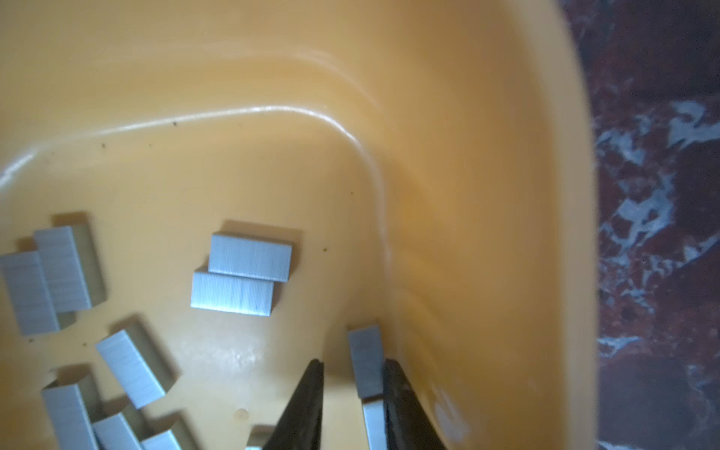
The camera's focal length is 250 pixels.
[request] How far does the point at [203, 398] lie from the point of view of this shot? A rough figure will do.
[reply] It's 0.10 m away.
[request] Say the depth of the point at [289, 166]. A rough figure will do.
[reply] Somewhere near 0.09 m.
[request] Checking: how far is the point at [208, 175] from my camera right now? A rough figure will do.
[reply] I'd say 0.09 m.
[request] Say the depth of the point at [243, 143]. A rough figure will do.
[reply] Maybe 0.09 m.
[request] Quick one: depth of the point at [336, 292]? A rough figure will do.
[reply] The depth is 0.10 m.
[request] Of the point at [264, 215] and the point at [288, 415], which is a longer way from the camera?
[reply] The point at [264, 215] is further.
